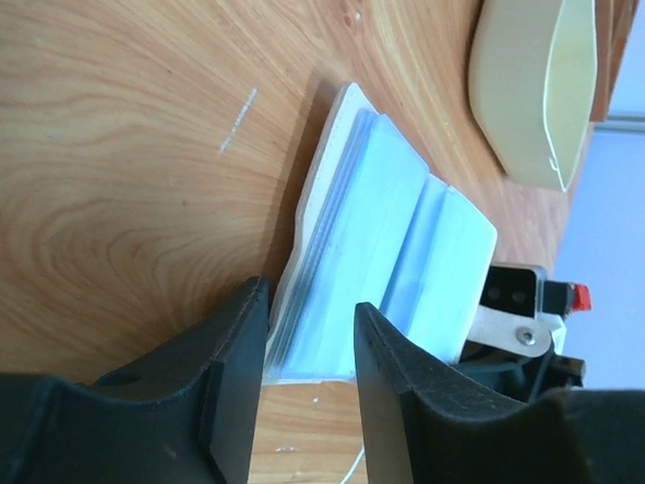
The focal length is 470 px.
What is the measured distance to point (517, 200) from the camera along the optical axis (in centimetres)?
43.8

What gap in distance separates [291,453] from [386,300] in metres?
0.075

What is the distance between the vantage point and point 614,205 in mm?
816

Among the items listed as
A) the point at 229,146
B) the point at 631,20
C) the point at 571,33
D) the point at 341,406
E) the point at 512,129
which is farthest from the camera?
the point at 631,20

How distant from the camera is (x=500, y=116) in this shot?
0.863ft

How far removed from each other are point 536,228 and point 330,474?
422mm

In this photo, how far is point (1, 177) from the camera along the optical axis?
8.5cm

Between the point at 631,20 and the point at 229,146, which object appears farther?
the point at 631,20

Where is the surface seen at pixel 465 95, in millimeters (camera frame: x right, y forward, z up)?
(81, 271, 83)

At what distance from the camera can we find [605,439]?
33mm

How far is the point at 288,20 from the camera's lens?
13.9 centimetres

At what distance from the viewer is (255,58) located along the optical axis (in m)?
0.132

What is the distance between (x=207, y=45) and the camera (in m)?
0.117

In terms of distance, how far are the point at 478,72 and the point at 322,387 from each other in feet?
0.596

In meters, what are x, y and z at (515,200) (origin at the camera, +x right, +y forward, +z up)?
(0.175, 0.432, 0.038)

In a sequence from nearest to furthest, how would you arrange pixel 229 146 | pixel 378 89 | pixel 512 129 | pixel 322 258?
1. pixel 229 146
2. pixel 322 258
3. pixel 378 89
4. pixel 512 129

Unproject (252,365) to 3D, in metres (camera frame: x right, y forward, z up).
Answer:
(-0.018, 0.122, -0.032)

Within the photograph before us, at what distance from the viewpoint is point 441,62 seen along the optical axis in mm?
235

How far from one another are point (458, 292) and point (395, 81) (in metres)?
0.105

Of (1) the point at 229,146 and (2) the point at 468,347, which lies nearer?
(1) the point at 229,146

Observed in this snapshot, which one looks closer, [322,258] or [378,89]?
[322,258]

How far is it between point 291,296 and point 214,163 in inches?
2.06

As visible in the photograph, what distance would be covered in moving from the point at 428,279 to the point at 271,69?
4.55 inches
